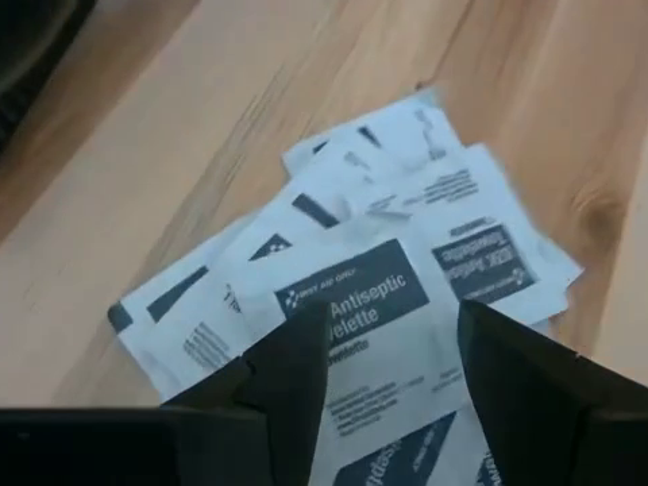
**Question:** Guess how far the dark label at (x=483, y=267) is from the lens.
**Answer:** 13.1cm

**Question:** Q: fingertip offset to the white packet at (x=454, y=196) in gripper frame?
**Answer:** Right by 2.1cm / up by 2.3cm / forward by 4.0cm

**Question:** How far do I shift left or right to line up with the dark label at (x=483, y=267)?
**Answer:** Right by 2.8cm

